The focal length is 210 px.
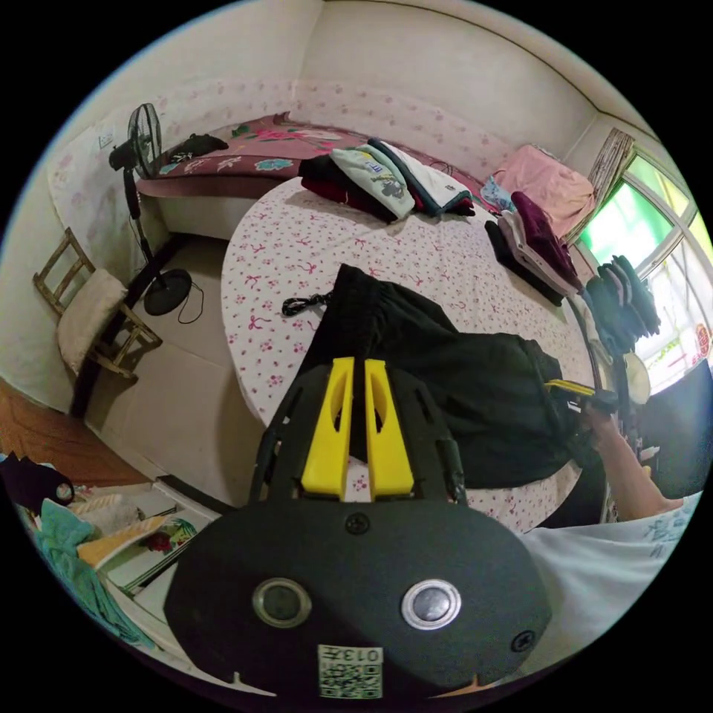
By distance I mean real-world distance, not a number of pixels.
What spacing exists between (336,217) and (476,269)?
0.386 meters

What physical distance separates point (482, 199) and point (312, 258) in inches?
69.87

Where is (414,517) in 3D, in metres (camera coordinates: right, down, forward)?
(0.016, 0.043, 0.047)

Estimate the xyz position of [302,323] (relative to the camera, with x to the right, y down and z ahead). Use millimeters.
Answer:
(-81, -55, 292)

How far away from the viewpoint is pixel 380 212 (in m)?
0.414

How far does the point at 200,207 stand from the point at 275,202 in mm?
923

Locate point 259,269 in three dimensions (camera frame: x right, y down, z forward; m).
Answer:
(-0.168, -0.156, 0.313)

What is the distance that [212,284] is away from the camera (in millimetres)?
1102

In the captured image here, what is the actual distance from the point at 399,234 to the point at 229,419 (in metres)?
1.031

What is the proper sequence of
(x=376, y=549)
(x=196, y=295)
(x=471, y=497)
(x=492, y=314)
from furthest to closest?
(x=196, y=295)
(x=492, y=314)
(x=471, y=497)
(x=376, y=549)

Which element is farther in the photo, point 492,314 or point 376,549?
point 492,314

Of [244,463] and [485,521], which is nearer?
[485,521]

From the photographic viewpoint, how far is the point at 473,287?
0.437m

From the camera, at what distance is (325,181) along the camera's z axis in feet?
1.265

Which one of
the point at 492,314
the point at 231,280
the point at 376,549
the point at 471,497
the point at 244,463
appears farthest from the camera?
the point at 244,463

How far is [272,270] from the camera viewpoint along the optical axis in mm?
318

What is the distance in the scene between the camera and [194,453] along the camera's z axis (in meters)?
0.764

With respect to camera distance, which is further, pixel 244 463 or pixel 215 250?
pixel 215 250

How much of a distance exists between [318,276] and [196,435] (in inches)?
39.27

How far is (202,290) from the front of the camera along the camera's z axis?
1.072m

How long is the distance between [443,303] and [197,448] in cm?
115.8

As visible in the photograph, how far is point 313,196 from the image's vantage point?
17.54 inches

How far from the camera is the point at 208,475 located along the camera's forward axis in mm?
750
